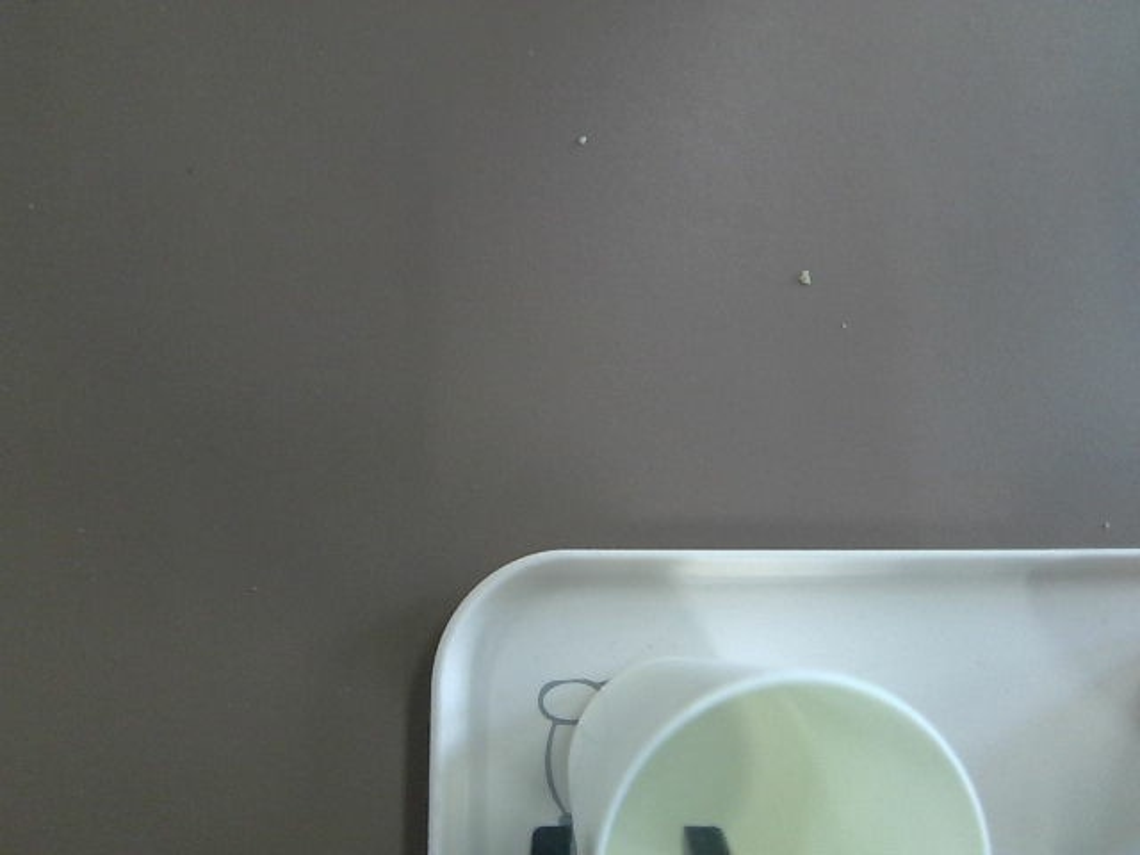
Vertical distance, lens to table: 234 millimeters.
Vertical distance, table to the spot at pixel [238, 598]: 0 millimeters.
